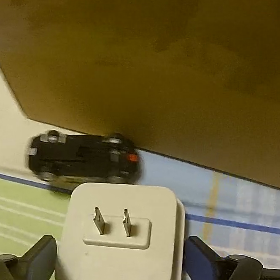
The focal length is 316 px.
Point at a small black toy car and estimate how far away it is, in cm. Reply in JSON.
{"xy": [83, 159], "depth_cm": 18.0}
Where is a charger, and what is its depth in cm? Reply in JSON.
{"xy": [121, 247], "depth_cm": 12.7}
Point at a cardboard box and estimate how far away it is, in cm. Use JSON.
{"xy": [227, 44], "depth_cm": 10.7}
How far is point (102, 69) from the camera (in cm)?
15.0
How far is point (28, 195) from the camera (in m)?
0.193
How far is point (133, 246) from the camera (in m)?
0.126
